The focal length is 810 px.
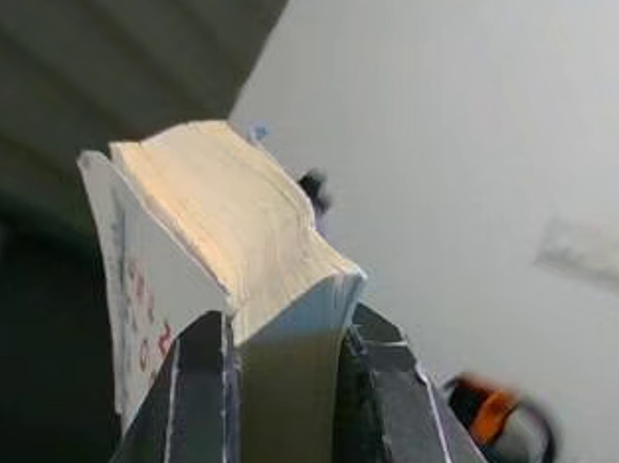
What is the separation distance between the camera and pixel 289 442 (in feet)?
0.318

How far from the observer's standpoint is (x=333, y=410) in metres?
0.096

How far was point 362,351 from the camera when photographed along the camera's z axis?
0.299 feet

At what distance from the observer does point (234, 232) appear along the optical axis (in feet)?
0.413

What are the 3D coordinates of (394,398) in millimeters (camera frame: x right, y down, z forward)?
(8, 17, 84)

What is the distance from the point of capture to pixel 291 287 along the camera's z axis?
0.099 meters

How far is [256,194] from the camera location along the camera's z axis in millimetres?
135

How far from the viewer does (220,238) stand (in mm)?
126

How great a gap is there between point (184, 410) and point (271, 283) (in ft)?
0.088

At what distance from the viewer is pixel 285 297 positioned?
0.098 m

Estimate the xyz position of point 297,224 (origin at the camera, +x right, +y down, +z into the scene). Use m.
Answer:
(-0.002, -0.001, 0.118)

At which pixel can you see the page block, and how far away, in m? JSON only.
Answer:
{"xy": [218, 208], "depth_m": 0.138}
